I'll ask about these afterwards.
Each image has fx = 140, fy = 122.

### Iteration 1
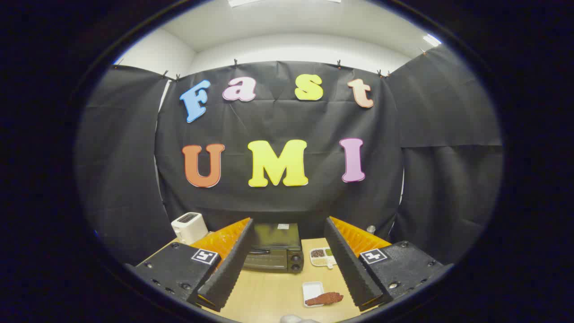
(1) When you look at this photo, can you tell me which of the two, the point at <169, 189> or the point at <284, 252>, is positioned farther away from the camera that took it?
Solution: the point at <169, 189>
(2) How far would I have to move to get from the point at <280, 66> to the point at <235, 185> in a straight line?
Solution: Straight line: 0.986 m.
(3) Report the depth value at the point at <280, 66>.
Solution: About 0.810 m.
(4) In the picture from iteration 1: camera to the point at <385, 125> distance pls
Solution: Maybe 0.798 m.

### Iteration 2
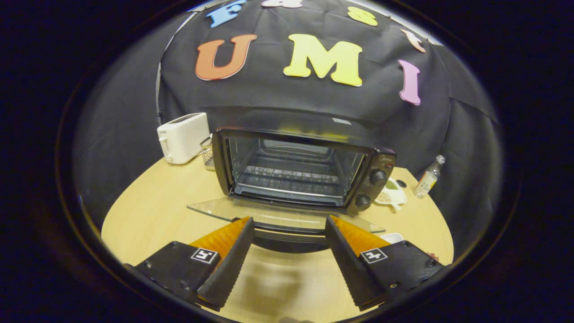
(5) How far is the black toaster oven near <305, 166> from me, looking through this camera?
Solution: Maybe 0.411 m.
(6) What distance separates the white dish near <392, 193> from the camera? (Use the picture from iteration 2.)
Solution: Its depth is about 0.367 m.

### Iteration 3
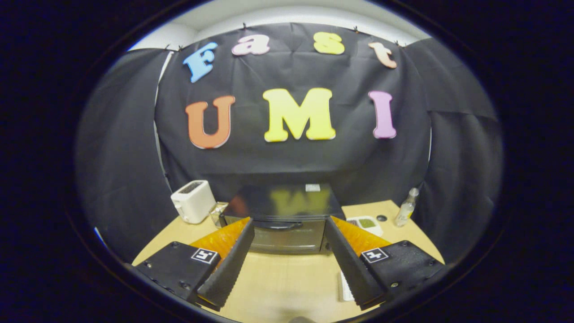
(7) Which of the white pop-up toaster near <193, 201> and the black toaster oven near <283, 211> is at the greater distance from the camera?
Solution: The white pop-up toaster sits farther back.
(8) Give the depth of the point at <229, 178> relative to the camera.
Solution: It's roughly 0.694 m from the lens.
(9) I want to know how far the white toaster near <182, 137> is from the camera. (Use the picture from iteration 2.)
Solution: Roughly 0.365 m from the viewpoint.
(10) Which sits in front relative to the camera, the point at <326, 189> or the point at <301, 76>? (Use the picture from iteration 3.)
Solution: The closer one is the point at <326, 189>.
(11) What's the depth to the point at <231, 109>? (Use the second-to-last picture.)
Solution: I'd say 0.546 m.
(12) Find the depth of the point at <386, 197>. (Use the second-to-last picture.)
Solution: Its depth is about 0.352 m.
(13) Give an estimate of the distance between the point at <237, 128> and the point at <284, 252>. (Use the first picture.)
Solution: ~0.766 m
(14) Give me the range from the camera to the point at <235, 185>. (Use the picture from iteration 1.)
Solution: It's 0.783 m away.
